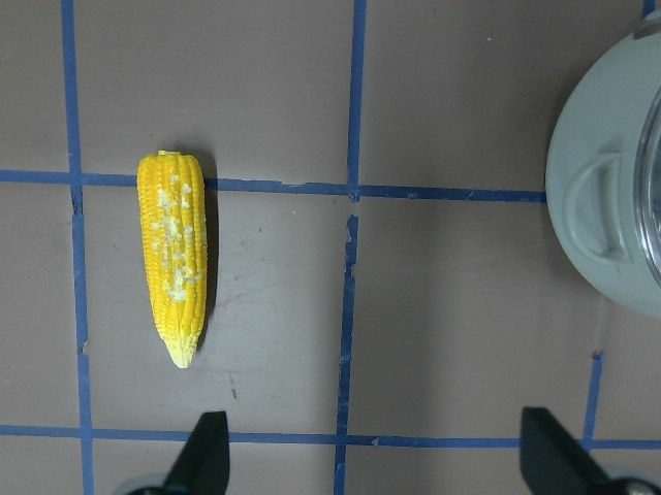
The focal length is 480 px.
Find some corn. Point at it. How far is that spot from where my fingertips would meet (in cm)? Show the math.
Where the fingertips would meet: at (370, 420), depth ≈ 16.0 cm
Corn: at (170, 185), depth ≈ 36.8 cm
Forward = object depth - fingertip depth = 36.8 - 16.0 = 20.8 cm
Right of the fingertips ≈ -13.7 cm
Down from the fingertips ≈ -10.7 cm
Distance = √(forward² + right² + down²) = √(20.8² + (-13.7)² + (-10.7)²) = 27.1 cm
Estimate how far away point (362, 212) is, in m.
0.42
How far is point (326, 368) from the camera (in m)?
0.45
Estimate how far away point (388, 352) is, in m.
0.45
